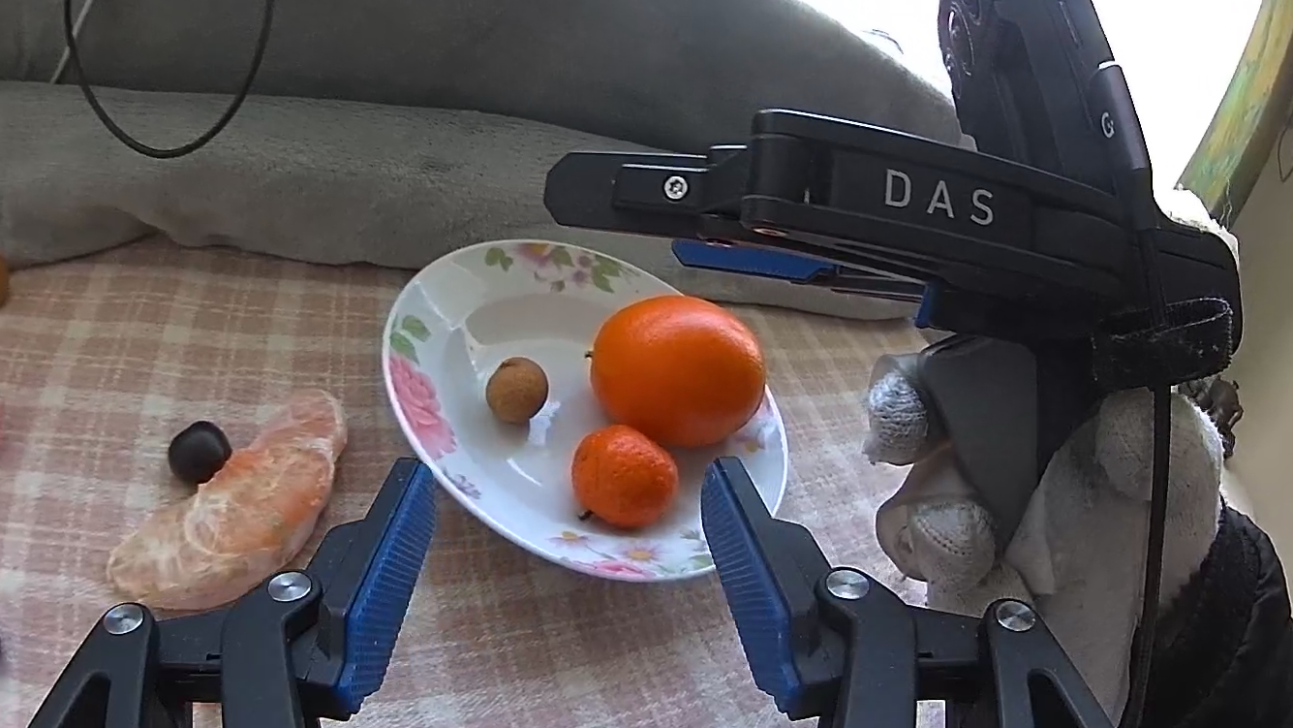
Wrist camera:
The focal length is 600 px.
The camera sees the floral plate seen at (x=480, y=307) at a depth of 27 cm.
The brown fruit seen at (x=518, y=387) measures 3 cm across.
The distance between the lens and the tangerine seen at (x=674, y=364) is 23 cm.
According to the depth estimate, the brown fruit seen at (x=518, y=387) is 24 cm from the camera.
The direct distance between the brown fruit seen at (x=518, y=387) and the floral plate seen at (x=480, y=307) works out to 5 cm.
